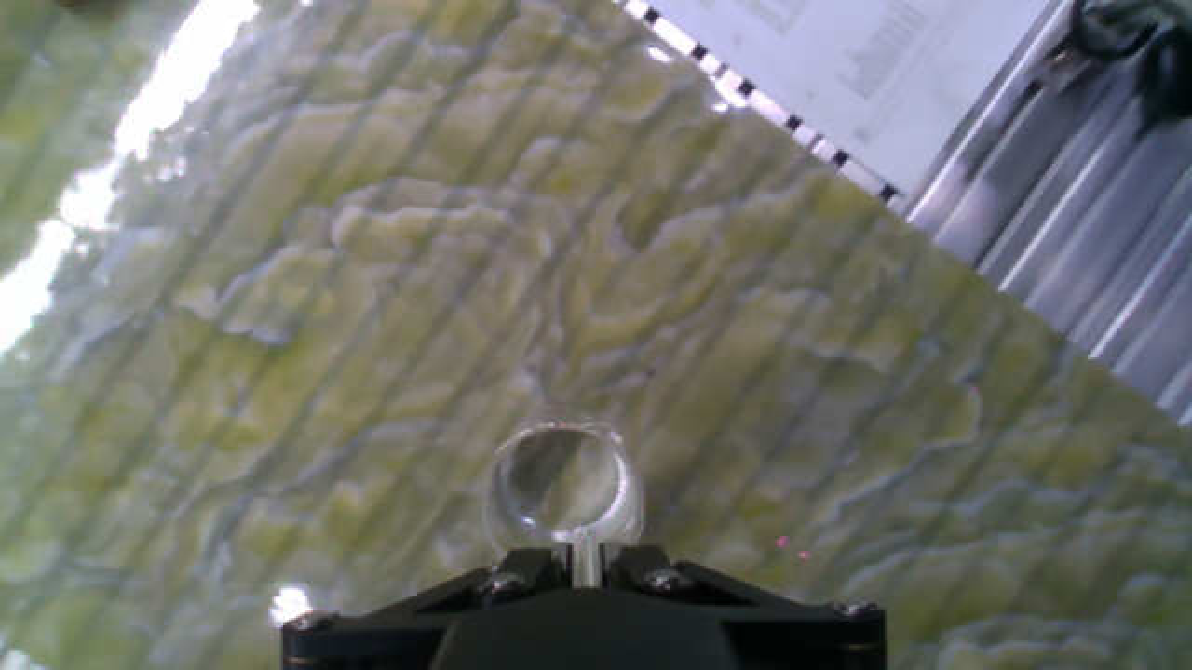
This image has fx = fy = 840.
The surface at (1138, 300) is 0.00 m above the table.
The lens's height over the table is 0.57 m.
